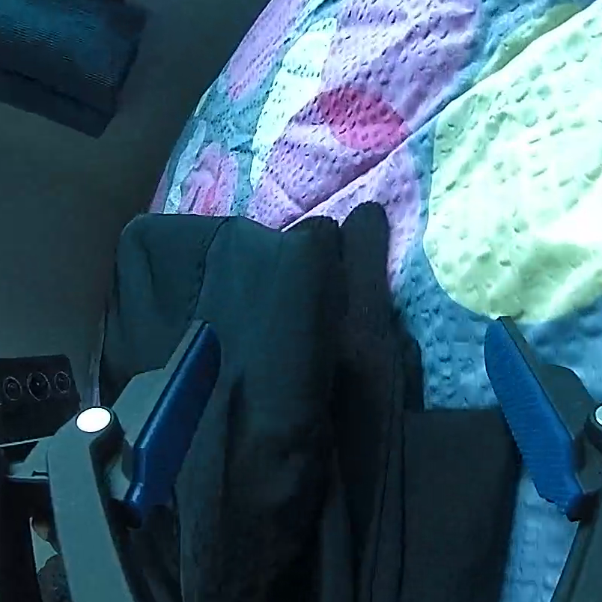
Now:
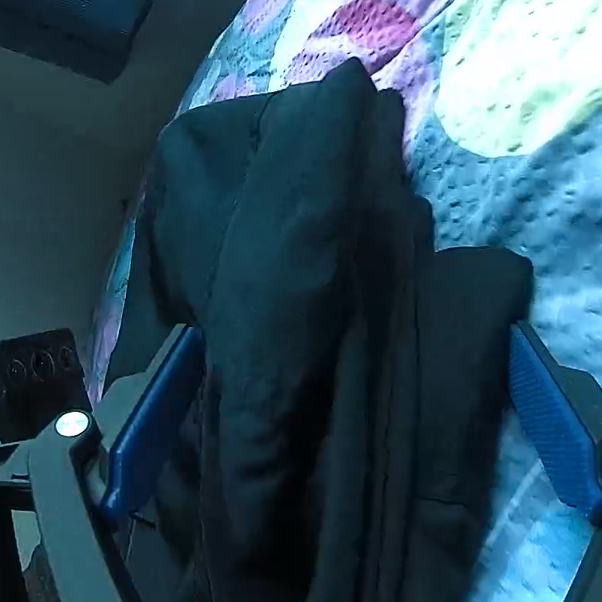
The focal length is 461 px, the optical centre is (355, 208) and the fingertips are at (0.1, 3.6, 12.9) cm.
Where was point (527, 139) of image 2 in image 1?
[527, 307]
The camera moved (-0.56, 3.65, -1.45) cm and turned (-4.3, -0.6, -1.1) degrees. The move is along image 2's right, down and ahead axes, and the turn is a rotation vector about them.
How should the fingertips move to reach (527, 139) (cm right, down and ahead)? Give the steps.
In image 1: (527, 307)
Lens distortion: significant, but it mostly cancels in the depth
Corrected for the turn = (527, 307) rotated by (4.3, 0.6, 1.1) degrees = (529, 275)
Shift in y = 275 − 139 = 136 px
Pixels from centre = 275 − 208 = 67 px
Depth = (focal length × move down − pixels from centre × move ahead) / shift = (461 × 3.65 − 67 × (-1.45)) / 136 = (1682.65 − (-97.15)) / 136 = 1779.8 / 136 = 13.1 cm
Right of the camera ≈ 5.2 cm
Down from the camera ≈ -2.1 cm
From the fingertips = (right, down, depth) − fingertips = (5.2, -2.1, 13.1) − (0.1, 3.6, 12.9) = (5.1, -5.7, 0.2) cm
Between the fingers? no
